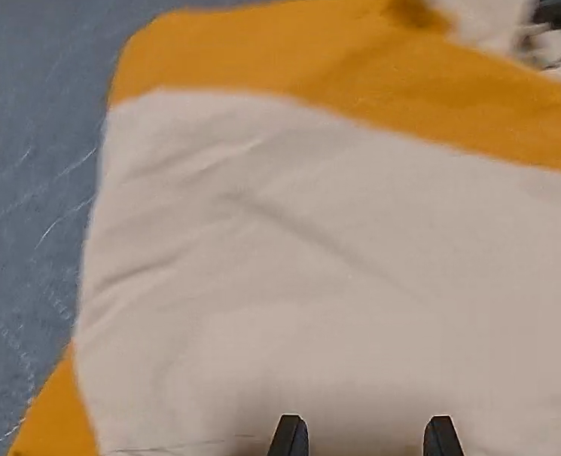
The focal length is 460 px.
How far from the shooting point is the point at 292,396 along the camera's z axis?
174 millimetres

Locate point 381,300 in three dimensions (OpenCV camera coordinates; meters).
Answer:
(0.043, 0.031, 0.195)

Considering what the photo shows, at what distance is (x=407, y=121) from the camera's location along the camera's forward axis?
0.24 meters

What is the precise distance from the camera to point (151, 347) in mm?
182

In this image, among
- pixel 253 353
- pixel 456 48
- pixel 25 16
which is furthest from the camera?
pixel 25 16

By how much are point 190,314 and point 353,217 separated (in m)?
0.09

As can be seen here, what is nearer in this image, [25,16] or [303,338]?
[303,338]

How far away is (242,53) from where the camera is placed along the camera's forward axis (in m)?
0.28

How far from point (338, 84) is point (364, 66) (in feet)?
0.07

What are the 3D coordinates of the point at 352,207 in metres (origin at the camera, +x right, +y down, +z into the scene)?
(0.033, -0.010, 0.218)

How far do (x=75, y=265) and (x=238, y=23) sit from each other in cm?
18.1

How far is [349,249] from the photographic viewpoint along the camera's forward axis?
0.677 feet

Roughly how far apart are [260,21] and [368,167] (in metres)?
0.14

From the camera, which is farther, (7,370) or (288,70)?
(288,70)

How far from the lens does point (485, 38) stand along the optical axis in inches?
10.24

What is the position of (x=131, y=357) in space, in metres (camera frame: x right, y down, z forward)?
(-0.062, 0.050, 0.178)

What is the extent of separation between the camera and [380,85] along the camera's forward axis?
248 mm

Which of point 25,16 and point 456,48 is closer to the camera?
point 456,48

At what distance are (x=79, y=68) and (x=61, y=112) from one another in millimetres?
47

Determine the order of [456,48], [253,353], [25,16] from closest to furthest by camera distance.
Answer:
[253,353], [456,48], [25,16]

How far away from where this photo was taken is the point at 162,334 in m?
0.18

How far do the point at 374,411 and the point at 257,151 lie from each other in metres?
0.13

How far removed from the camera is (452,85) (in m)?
0.24
